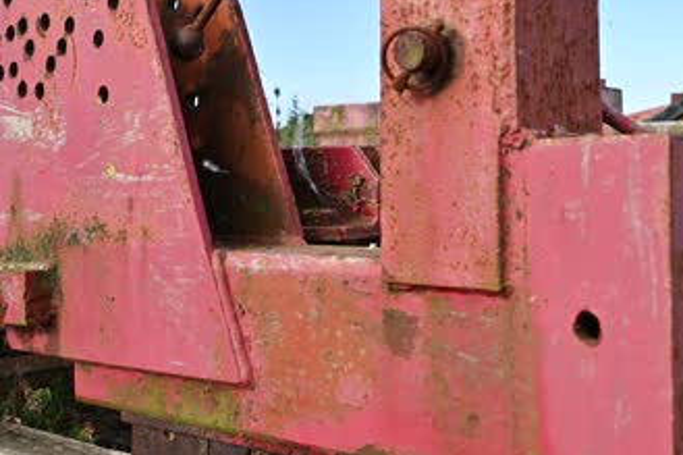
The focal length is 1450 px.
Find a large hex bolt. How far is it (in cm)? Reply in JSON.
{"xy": [418, 59], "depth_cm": 105.1}
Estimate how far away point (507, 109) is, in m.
1.03
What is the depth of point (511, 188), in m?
1.03
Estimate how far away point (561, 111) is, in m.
1.07
